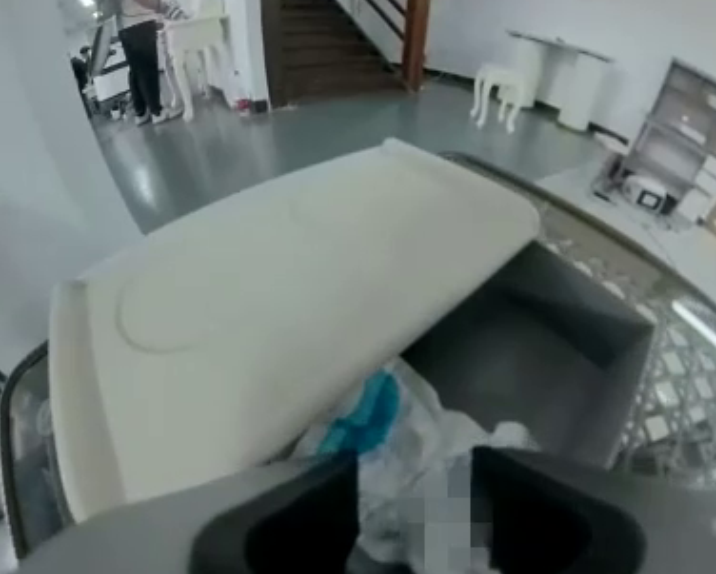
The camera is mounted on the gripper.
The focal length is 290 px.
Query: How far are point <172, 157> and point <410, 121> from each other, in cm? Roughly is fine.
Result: Best guess: 146 cm.
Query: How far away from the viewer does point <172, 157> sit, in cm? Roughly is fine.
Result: Close to 147 cm.
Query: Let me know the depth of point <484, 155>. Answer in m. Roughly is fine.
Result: Roughly 1.39 m.
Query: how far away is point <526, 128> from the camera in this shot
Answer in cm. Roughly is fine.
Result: I'd estimate 189 cm.
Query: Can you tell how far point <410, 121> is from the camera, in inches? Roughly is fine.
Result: Maybe 69 in.
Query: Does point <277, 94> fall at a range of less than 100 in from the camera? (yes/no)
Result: Yes.
